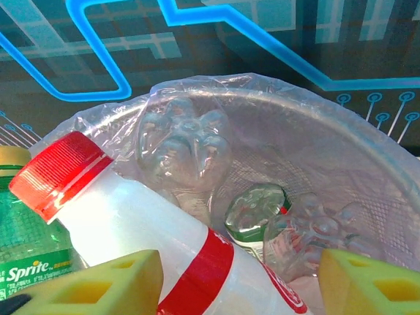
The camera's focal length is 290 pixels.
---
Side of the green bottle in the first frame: left.
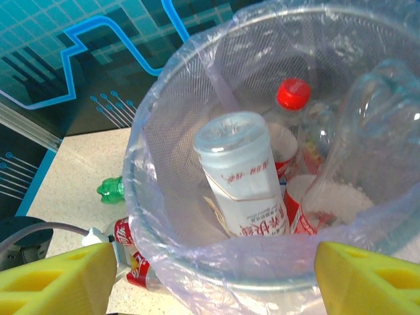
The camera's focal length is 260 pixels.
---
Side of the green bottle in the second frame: left.
